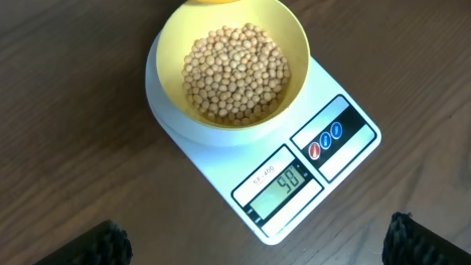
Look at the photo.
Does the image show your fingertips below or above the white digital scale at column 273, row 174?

below

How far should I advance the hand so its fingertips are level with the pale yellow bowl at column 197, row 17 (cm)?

21.8cm

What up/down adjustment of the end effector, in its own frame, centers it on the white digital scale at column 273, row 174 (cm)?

10.0cm down

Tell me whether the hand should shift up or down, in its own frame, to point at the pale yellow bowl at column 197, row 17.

up

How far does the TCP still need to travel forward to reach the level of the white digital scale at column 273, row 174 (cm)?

17.4cm

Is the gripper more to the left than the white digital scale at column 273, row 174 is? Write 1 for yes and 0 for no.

1

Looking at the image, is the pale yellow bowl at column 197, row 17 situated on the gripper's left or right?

left

